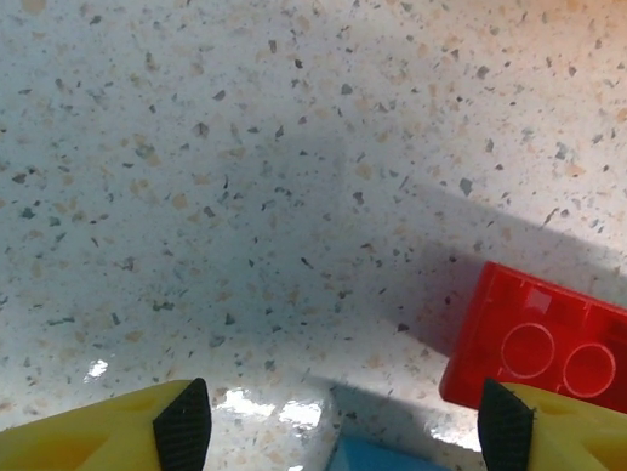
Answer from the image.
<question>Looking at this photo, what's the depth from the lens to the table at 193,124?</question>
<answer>11.3 cm</answer>
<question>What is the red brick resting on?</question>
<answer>A speckled surface</answer>
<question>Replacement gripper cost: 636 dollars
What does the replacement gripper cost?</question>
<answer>636 dollars</answer>
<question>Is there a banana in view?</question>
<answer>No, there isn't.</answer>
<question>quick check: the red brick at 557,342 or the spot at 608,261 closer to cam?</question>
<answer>the red brick at 557,342</answer>
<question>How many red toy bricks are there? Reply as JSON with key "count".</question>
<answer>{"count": 1}</answer>
